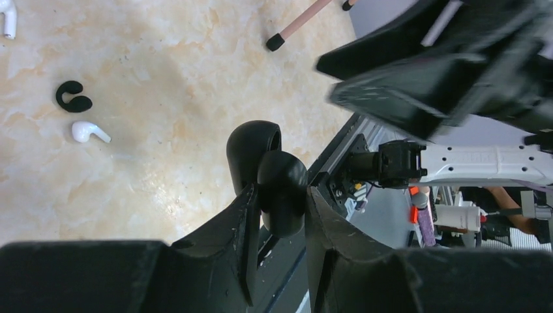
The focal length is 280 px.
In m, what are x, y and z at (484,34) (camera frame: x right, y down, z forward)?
(0.119, -0.071, 0.163)

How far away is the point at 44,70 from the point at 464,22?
0.324 m

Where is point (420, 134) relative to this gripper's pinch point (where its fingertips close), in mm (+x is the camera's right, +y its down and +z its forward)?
(100, -35, 53)

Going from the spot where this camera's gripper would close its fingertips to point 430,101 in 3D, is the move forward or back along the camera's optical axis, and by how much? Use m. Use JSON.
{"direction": "forward", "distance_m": 0.044}

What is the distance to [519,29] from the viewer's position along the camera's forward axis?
157 mm

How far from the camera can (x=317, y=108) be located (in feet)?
1.777

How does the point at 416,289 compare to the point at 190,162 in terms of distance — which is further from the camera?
the point at 190,162

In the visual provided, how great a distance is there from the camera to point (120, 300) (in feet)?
0.098

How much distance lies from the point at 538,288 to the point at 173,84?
0.336 metres

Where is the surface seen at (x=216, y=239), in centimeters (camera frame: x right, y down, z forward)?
(-1.8, 2.3, 7.9)

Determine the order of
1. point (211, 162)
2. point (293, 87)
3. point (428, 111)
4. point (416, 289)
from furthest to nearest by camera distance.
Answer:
point (293, 87)
point (211, 162)
point (428, 111)
point (416, 289)

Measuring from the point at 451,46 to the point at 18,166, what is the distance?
0.318 m

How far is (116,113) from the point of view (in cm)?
26.8

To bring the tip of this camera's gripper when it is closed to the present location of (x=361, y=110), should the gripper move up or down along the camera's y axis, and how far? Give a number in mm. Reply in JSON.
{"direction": "up", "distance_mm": 51}

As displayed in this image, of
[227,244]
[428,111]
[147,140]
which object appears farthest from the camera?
[147,140]

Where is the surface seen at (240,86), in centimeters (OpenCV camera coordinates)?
(-5.7, -9.8, 39.3)

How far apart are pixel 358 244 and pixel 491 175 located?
49.8 centimetres

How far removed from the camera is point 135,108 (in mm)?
282

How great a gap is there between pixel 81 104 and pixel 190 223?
16.2 centimetres

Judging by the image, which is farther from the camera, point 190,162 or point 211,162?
point 211,162

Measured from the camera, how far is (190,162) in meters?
0.326

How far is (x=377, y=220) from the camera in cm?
72.2

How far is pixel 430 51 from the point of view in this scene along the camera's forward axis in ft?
0.590

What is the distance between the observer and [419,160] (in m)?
0.496

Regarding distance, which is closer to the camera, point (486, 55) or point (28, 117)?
point (486, 55)

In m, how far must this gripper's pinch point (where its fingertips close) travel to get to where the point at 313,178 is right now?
0.375

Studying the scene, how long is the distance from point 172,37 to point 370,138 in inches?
21.26
